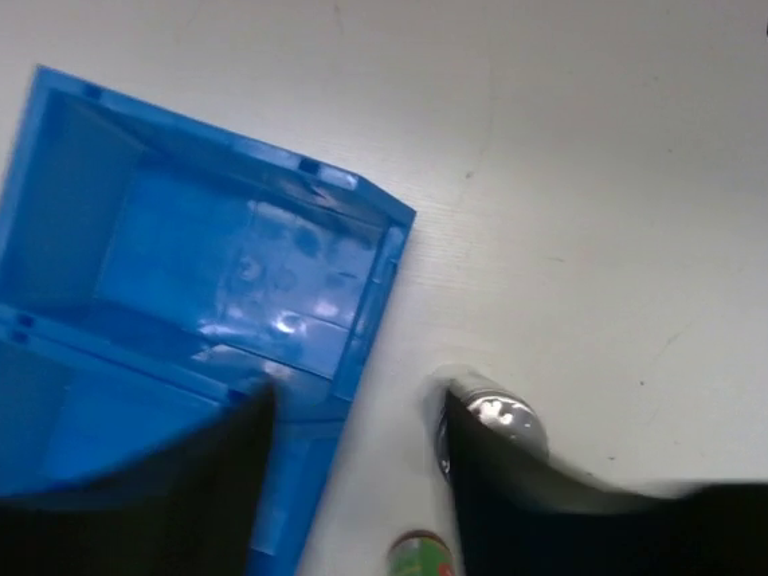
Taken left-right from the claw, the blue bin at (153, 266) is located 17.6 cm to the left.
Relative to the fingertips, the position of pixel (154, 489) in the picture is lower.
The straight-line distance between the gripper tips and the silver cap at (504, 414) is 14.2 cm.
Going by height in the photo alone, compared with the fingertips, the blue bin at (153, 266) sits higher.
